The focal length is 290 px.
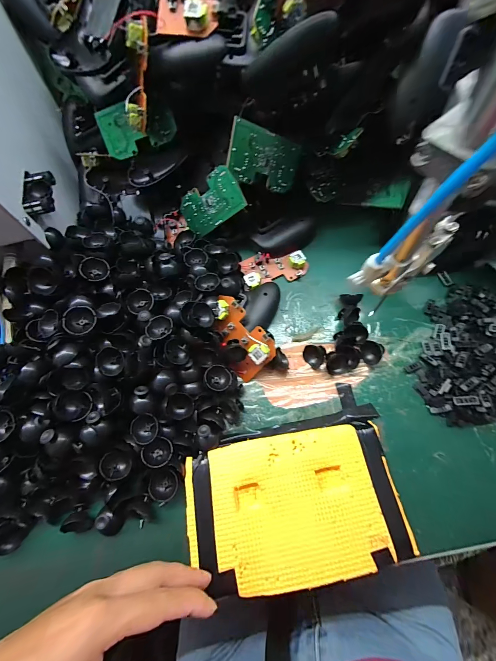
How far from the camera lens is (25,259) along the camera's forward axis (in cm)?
33.6

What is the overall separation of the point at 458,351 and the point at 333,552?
24.2cm

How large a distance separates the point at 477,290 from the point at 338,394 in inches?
8.45

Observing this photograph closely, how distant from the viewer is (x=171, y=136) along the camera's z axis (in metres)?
0.352

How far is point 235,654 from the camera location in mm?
334

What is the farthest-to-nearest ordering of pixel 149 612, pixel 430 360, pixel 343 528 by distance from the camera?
pixel 430 360 > pixel 343 528 > pixel 149 612

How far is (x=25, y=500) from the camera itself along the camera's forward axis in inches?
11.31

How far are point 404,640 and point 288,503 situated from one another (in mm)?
270

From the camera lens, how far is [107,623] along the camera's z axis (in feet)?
0.544

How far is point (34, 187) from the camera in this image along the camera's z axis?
314 millimetres

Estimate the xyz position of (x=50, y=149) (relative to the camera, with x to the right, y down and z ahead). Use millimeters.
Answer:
(-263, -241, 386)

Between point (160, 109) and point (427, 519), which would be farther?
point (160, 109)

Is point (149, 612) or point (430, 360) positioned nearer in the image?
point (149, 612)

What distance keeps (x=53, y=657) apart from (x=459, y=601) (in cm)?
116.7

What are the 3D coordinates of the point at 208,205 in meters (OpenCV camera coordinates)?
(-0.050, -0.157, 0.363)

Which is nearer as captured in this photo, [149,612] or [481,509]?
[149,612]

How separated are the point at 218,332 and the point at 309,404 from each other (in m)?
0.126

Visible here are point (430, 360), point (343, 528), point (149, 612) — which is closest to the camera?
point (149, 612)

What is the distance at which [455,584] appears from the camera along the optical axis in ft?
2.744

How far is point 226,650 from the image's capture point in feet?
1.122

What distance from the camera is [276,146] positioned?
1.075 feet

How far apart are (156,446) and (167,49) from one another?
0.388m

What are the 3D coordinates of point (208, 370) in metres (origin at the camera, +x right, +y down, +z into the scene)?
(-0.041, 0.042, 0.303)
